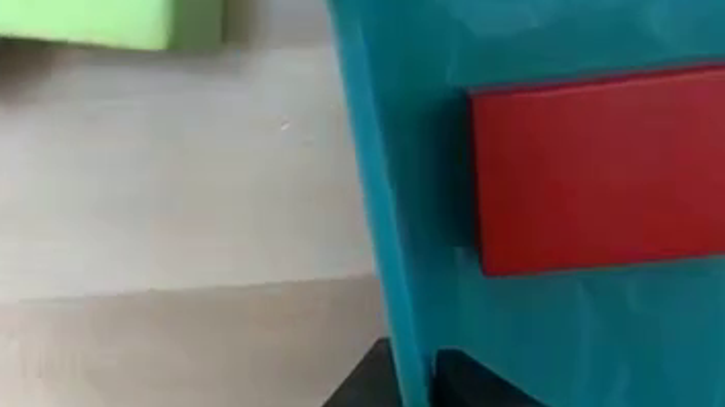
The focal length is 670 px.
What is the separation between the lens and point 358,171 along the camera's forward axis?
0.124m

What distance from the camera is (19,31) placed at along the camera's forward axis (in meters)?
0.090

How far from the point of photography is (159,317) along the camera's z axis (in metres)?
0.135

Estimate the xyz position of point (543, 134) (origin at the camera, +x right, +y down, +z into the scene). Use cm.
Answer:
(2.7, -1.0, 10.2)

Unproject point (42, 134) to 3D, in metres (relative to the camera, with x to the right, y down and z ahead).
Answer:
(-0.060, -0.013, 0.125)

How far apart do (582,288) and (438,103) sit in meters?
0.044

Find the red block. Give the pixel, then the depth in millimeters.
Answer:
[676, 161], 102 millimeters

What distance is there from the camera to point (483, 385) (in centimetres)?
8.6

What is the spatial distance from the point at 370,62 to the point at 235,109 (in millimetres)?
26

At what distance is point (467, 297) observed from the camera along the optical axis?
0.124m

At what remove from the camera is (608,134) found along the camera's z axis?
0.101 metres

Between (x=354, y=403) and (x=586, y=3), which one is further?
(x=586, y=3)

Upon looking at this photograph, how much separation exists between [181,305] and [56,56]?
0.171ft

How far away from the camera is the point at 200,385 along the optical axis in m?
0.139

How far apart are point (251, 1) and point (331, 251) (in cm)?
4.7

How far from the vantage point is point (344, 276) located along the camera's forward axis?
130 mm

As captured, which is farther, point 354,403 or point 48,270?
point 48,270

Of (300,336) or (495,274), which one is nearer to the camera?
(495,274)
